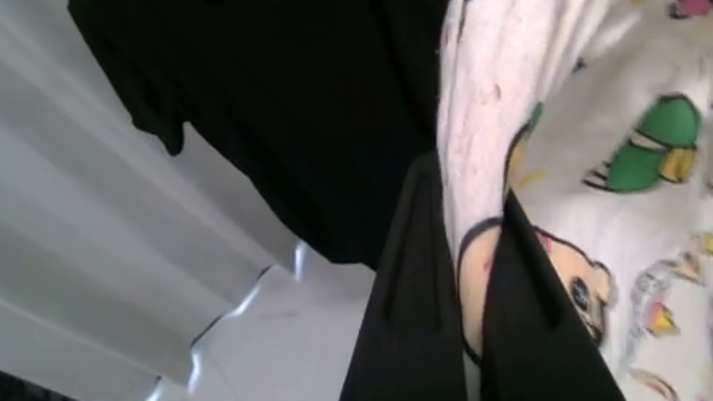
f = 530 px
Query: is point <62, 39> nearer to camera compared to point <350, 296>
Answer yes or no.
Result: Yes.
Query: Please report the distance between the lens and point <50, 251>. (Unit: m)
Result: About 1.21 m.
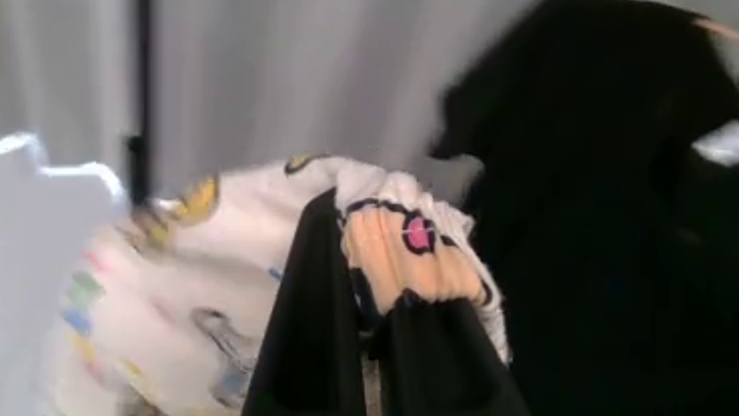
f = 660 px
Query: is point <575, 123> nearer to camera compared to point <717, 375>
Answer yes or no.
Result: No.
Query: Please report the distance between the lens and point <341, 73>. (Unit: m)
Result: About 1.31 m.
